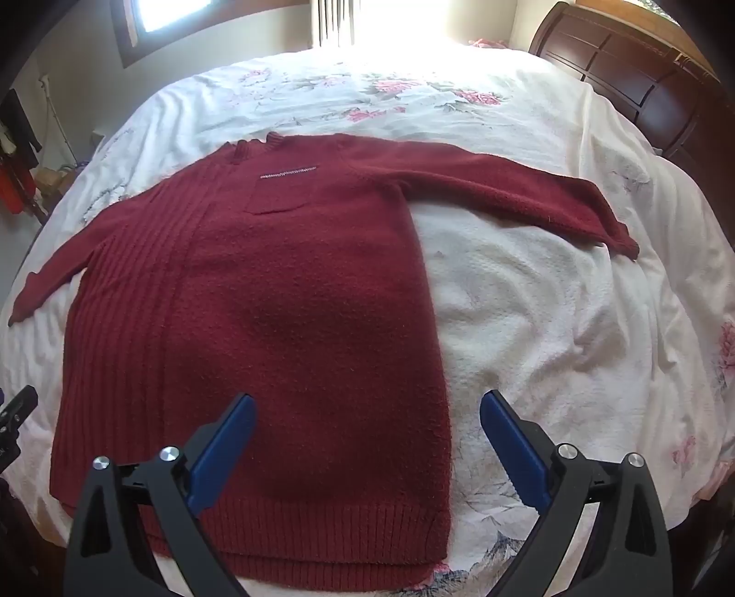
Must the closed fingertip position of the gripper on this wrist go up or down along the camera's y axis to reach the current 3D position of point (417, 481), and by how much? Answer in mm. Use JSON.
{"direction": "down", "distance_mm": 87}

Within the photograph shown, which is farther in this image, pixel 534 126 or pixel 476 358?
pixel 534 126

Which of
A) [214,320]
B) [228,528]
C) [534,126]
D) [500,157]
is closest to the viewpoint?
[228,528]

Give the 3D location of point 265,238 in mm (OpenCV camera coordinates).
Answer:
(-109, -78, 276)

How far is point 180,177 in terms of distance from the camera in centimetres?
37.2

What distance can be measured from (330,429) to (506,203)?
0.30 meters

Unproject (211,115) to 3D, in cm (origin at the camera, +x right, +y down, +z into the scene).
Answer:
(-44.0, -55.2, 55.3)

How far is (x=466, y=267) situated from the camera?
0.830 feet

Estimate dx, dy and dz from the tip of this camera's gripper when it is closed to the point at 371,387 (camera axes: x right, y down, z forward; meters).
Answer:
(0.002, 0.020, 0.078)

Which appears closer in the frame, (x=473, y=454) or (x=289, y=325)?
(x=473, y=454)

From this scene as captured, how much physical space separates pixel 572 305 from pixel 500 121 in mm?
438

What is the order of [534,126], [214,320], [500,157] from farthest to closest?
[534,126]
[500,157]
[214,320]

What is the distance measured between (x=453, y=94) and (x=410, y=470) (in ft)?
2.48

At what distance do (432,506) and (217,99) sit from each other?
3.577 ft

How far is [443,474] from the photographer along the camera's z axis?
0.17 metres

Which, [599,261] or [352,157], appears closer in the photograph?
[599,261]

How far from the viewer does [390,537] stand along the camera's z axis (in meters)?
0.16

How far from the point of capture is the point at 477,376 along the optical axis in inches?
8.05

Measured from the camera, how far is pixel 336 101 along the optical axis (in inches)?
20.47

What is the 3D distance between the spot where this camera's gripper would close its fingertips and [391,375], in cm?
8.3

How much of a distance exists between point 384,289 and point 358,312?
3.1cm

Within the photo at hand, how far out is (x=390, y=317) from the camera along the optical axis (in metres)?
0.23

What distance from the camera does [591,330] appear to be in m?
0.21

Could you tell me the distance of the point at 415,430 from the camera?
19.1cm

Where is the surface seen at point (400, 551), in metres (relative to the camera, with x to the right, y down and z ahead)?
(0.024, 0.176, 0.151)

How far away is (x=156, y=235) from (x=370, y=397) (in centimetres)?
34.3

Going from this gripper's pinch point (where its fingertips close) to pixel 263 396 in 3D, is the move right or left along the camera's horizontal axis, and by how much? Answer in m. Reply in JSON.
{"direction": "left", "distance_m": 0.084}
